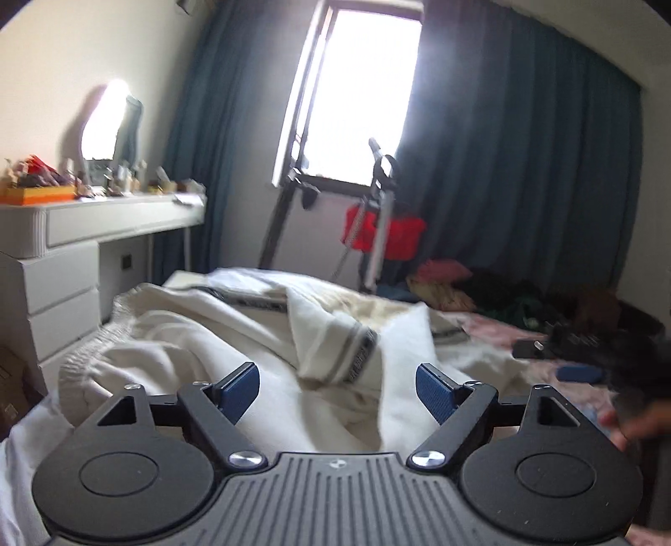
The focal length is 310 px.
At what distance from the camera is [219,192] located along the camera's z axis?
5.895ft

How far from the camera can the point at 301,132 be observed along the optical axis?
1.83m

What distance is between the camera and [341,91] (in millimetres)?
1715

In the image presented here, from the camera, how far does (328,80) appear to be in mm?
1703

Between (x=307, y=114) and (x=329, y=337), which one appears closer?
(x=329, y=337)

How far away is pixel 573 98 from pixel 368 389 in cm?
223.7

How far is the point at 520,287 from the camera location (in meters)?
1.44

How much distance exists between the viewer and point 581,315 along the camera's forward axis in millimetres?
1435

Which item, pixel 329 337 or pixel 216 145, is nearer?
pixel 329 337

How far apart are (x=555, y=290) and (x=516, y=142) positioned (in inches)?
37.49

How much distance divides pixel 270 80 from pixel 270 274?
168.8 cm

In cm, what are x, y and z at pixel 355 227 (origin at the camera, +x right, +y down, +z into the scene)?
(6.4, -25.8, 128.0)

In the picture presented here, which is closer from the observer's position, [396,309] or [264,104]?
[396,309]

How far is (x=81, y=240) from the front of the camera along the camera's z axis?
0.81 m

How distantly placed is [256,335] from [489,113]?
1.82 meters

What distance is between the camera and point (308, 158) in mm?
1847

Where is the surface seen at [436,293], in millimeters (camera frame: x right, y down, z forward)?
(455, 22, 1434)

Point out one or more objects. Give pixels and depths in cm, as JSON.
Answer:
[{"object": "clothes steamer stand", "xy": [380, 202], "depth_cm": 123.7}, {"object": "cream garment", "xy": [235, 336], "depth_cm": 37.1}, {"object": "white dresser", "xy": [76, 235], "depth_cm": 77.7}]
